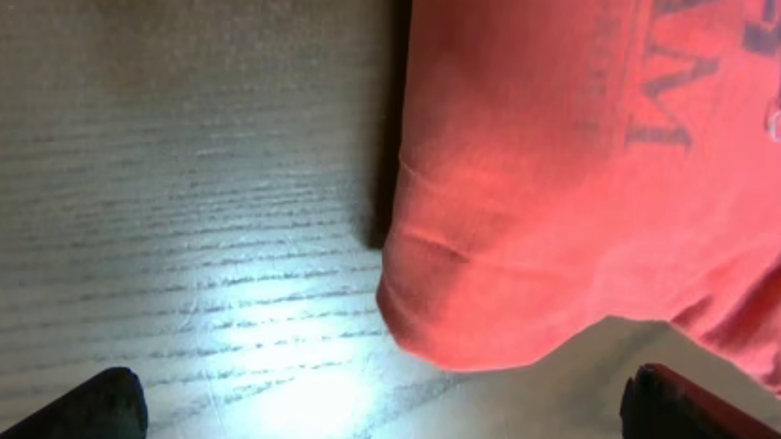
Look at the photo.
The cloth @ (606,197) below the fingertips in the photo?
no
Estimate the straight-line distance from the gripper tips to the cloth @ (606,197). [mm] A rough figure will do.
about 88 millimeters
